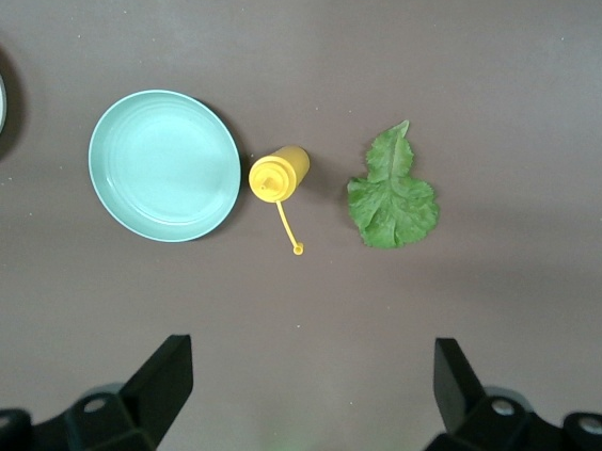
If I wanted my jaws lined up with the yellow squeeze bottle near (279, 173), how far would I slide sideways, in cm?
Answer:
Something like 5.0 centimeters left.
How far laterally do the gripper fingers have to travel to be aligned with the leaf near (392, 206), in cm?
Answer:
Should be 7.8 centimeters right.
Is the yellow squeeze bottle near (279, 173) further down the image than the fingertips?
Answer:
No.
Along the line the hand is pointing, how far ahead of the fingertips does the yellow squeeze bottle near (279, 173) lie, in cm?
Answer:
Roughly 24.5 centimeters ahead of the tips.
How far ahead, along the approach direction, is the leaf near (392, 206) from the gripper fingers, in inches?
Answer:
Roughly 15.3 inches.
